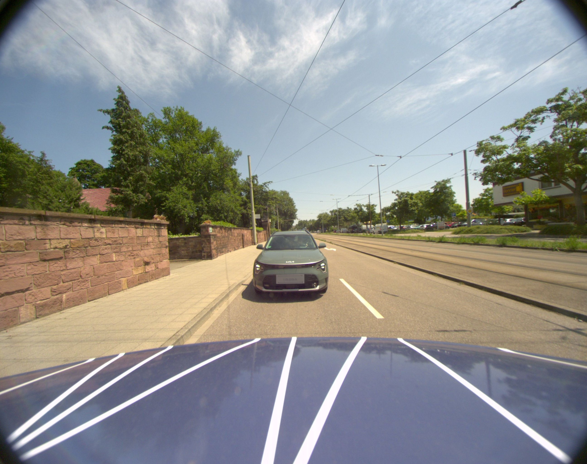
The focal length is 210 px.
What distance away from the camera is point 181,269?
389 inches

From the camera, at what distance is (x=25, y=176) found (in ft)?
81.7

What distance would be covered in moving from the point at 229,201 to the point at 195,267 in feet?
75.4

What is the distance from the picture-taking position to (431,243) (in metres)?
16.7

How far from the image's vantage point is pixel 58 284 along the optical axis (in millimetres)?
4033

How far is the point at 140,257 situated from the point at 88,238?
167 cm

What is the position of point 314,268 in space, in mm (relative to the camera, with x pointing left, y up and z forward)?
(-442, -759, 4534)

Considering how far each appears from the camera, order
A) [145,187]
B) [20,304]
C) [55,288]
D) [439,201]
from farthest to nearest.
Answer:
[439,201] → [145,187] → [55,288] → [20,304]

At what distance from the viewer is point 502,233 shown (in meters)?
20.9

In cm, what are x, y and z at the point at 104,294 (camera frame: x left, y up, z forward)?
(458, -146, 497)

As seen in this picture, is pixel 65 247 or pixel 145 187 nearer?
pixel 65 247

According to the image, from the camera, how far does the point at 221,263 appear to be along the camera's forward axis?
1123 cm

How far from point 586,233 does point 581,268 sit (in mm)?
14631

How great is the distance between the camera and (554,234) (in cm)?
1664

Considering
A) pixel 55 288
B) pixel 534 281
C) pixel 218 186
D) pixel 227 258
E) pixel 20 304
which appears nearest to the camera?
pixel 20 304

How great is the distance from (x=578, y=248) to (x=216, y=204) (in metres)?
29.7

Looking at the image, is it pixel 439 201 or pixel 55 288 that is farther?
pixel 439 201

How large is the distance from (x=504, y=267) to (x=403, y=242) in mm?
11990

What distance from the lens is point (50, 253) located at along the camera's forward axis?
3946 millimetres

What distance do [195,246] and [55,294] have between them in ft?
27.8

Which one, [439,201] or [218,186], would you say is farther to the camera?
[439,201]

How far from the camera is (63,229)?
13.6 feet

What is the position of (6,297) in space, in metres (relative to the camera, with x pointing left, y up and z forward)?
(4.61, -1.01, 3.30)
